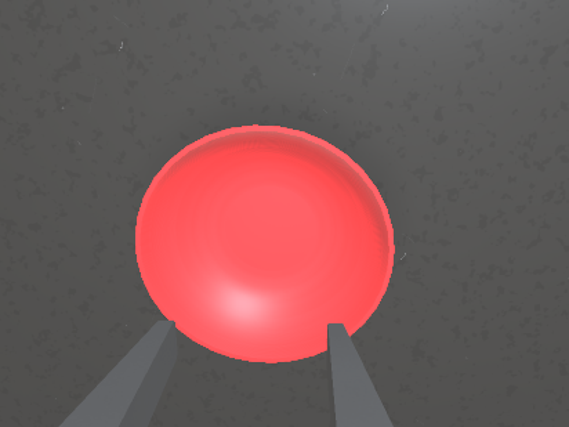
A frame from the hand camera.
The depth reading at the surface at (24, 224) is 33.5 cm.
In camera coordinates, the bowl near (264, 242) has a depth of 32.2 cm.
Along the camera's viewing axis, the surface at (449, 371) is 35.4 cm out.
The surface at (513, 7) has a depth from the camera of 26.2 cm.
